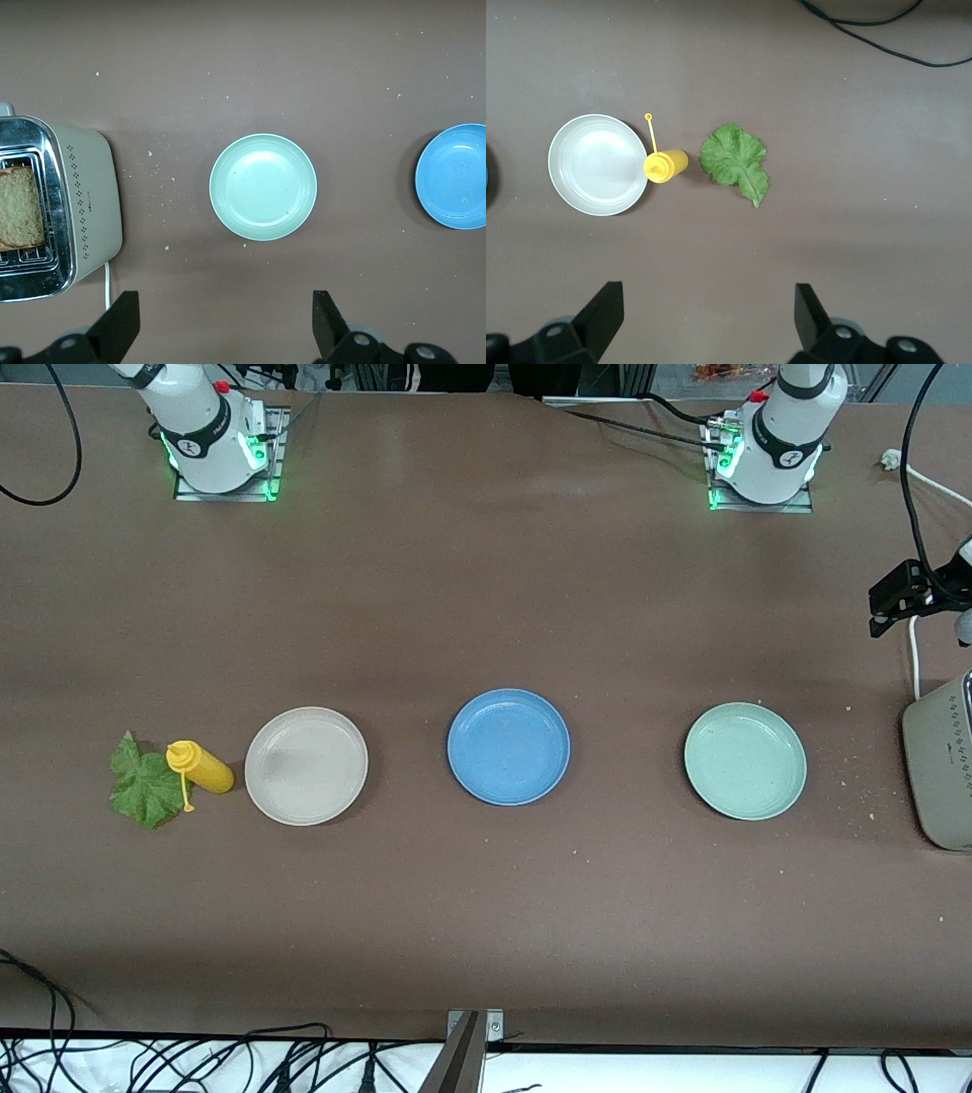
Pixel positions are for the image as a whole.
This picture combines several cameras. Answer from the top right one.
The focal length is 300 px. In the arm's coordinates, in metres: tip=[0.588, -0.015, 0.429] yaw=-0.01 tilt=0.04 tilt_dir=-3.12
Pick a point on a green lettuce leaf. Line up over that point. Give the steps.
Green lettuce leaf: at (736, 161)
Going straight down, the gripper lands at: (731, 187)
Gap right in the image ≈ 0.010 m
Gap up in the image ≈ 0.054 m
Image right, in the arm's axes = (cos(yaw), sin(yaw)) = (cos(-0.01), sin(-0.01)) = (1.000, -0.010)
Image up, in the arm's axes = (-sin(yaw), cos(yaw)) = (0.010, 1.000)
Move = gap right · image right + gap up · image up = 0.010 · (1.000, -0.010) + 0.054 · (0.010, 1.000) = (0.011, 0.054) m
New position = tip + move = (0.588, -0.015) + (0.011, 0.054) = (0.599, 0.039) m
Length of the move = √(0.011² + 0.054²) = 0.055 m
Lined up to begin with (within 0.02 m)? 0.055 ≥ 0.02, so no
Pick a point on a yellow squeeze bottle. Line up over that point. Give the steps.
Yellow squeeze bottle: at (665, 164)
Going straight down, the gripper lands at: (731, 187)
Gap right in the image ≈ -0.093 m
Gap up in the image ≈ 0.056 m
Image right, in the arm's axes = (cos(yaw), sin(yaw)) = (cos(-0.01), sin(-0.01)) = (1.000, -0.010)
Image up, in the arm's axes = (-sin(yaw), cos(yaw)) = (0.010, 1.000)
Move = gap right · image right + gap up · image up = -0.093 · (1.000, -0.010) + 0.056 · (0.010, 1.000) = (-0.092, 0.057) m
New position = tip + move = (0.588, -0.015) + (-0.092, 0.057) = (0.496, 0.042) m
Length of the move = √((-0.092)² + 0.057²) = 0.108 m
Lined up to begin with (within 0.02 m)? 0.108 ≥ 0.02, so no
